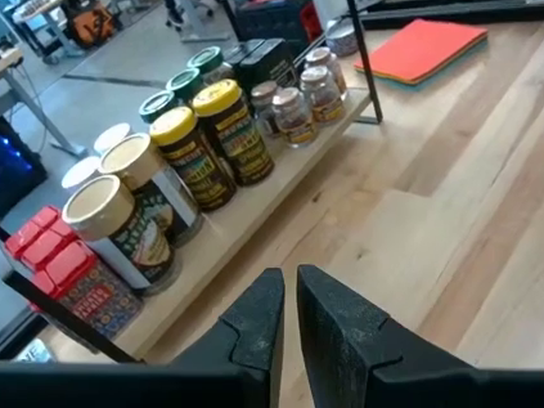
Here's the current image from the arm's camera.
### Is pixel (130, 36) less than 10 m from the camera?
yes

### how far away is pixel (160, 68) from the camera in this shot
3.51 m

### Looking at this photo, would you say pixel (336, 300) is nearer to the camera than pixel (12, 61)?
yes

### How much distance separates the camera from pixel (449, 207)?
0.40 m

